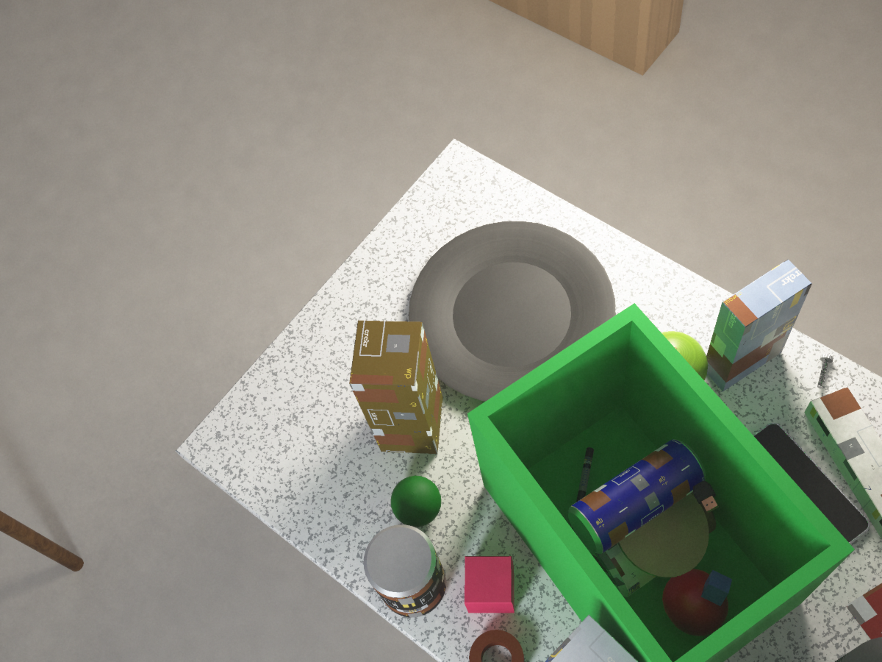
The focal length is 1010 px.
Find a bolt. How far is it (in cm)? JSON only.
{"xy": [825, 361], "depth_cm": 116.9}
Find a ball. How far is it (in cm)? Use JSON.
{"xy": [415, 501], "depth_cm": 110.0}
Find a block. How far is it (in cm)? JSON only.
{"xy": [716, 588], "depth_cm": 98.8}
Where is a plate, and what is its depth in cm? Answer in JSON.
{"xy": [507, 303], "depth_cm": 125.6}
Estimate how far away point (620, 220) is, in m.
2.20
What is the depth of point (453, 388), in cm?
119.8
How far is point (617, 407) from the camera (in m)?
1.18
